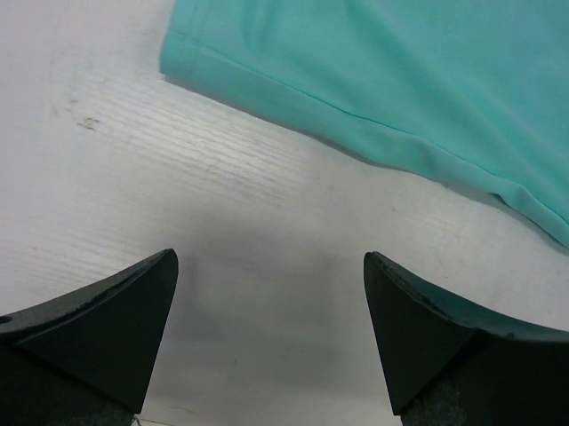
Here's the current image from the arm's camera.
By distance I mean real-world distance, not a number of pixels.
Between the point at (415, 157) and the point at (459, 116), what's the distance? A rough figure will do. 4 cm
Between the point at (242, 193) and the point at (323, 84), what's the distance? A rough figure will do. 7 cm
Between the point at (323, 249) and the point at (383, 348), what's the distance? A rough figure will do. 8 cm
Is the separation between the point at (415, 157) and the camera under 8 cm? no
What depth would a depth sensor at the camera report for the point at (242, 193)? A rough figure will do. 19 cm
